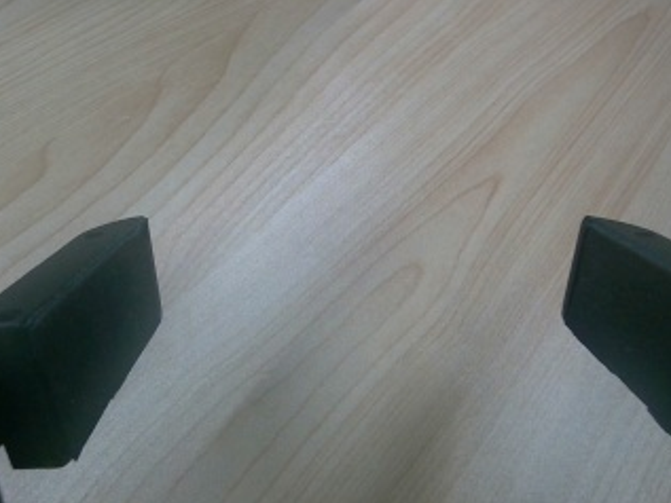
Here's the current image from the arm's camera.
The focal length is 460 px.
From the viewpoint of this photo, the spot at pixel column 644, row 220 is 162 millimeters away.
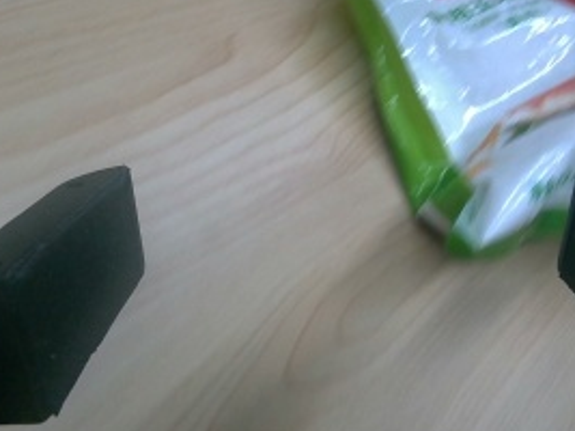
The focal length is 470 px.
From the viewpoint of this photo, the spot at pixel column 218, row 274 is 152 millimeters away.
